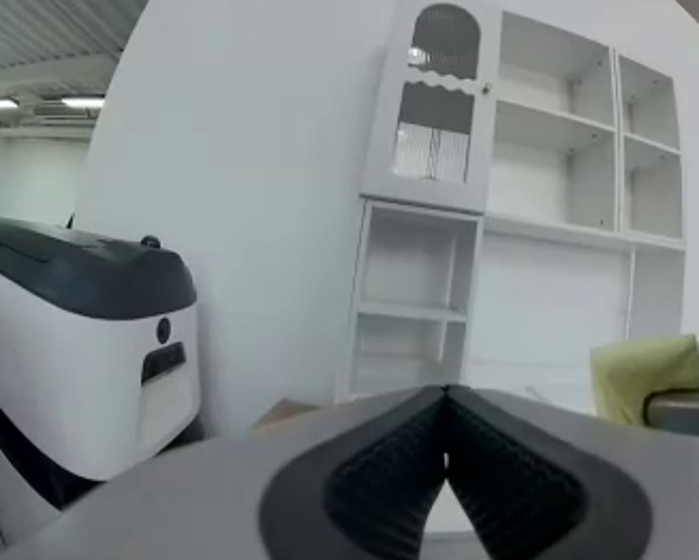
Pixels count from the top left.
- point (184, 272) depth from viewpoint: 784 mm
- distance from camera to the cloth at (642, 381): 134 mm
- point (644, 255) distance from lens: 825 mm
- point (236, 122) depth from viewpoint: 1029 mm
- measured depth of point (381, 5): 945 mm
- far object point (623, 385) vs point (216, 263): Point (216, 263)
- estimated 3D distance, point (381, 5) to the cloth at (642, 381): 1351 mm
